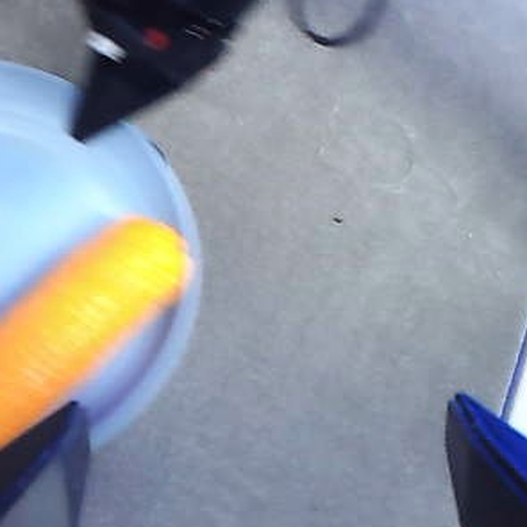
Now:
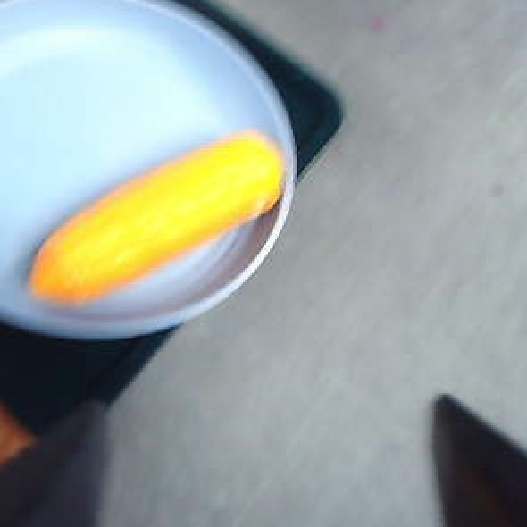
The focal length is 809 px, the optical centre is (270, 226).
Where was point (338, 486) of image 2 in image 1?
out of view
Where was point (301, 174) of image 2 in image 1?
hidden
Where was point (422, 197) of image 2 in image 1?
[261, 239]
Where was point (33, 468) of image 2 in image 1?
on the gripper
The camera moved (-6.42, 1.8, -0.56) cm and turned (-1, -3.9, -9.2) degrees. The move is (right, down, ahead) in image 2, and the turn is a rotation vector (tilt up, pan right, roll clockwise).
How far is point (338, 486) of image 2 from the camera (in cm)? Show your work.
Same point in image 1: out of view, so can't triangulate
Depth by eye ≈ 39.7 cm
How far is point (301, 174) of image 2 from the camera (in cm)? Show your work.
Same point in image 1: hidden, so can't triangulate
Depth by eye ≈ 47.1 cm
